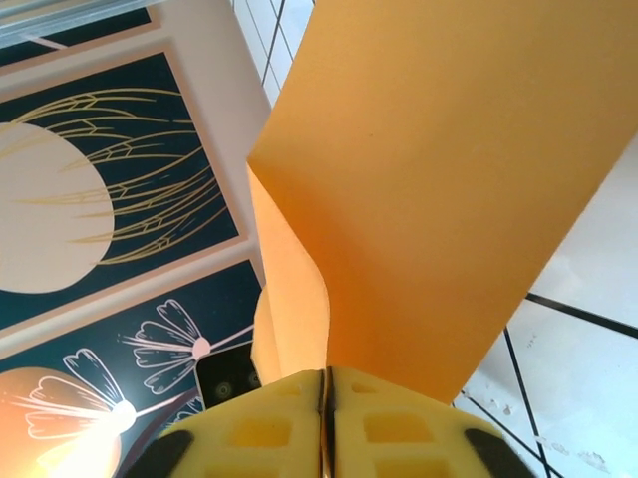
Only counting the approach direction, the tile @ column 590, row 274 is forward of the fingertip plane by 1.4 inches.
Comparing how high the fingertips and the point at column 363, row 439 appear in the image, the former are higher.
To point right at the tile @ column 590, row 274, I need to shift 3.2 inches to the right and 0.4 inches up.
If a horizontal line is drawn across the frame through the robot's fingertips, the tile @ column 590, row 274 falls above it.
